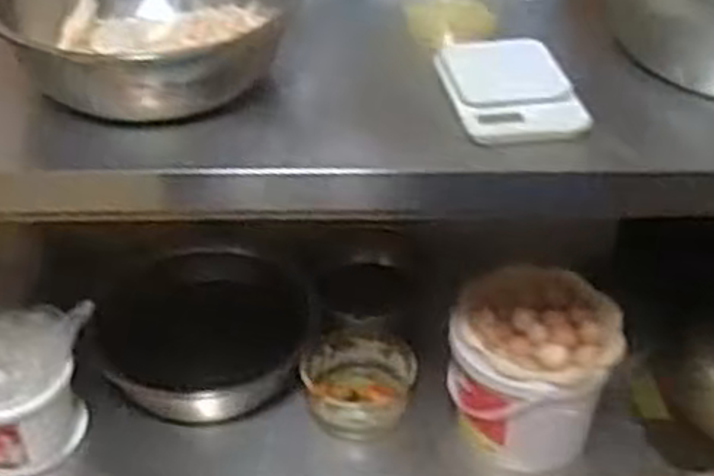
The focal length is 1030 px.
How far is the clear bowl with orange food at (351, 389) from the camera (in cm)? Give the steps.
Edge pixels: (299, 376), (417, 376)
True span ≈ 20.0 cm
Apparent span = 417 - 299 = 118 px
Depth = focal length * true span / apparent span = 1030 * 20.0 / 118 = 174.6 cm
